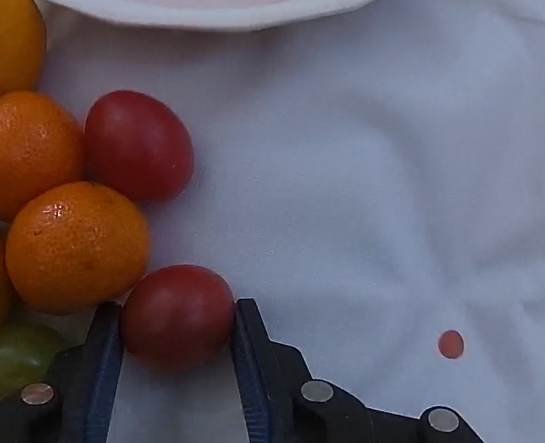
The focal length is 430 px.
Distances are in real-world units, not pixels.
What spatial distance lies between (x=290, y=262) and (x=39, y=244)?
7.3 centimetres

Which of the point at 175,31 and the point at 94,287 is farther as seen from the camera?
the point at 175,31

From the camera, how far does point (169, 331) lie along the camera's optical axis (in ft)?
0.34

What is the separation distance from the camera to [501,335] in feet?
0.44

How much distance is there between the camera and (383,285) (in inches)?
5.22

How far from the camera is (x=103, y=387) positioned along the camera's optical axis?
8.4 centimetres

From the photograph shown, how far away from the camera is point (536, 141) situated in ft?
0.47

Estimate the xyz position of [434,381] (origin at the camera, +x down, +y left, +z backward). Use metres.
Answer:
(0.053, -0.057, -0.130)

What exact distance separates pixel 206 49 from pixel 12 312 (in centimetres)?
11.0

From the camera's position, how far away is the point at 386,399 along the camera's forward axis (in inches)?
5.00

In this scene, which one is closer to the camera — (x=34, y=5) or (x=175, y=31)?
(x=34, y=5)

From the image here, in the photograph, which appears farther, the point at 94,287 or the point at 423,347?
the point at 423,347

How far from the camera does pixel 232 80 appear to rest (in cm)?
13.8

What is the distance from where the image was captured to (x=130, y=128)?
116mm

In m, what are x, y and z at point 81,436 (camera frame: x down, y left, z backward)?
(0.040, 0.033, -0.065)

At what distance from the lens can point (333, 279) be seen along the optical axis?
0.430 ft

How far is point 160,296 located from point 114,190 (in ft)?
0.12

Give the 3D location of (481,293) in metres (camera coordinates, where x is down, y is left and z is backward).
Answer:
(0.025, -0.075, -0.136)

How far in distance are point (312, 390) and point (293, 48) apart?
11.0 centimetres

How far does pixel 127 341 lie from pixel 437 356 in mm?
99

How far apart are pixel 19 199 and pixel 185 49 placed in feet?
0.25
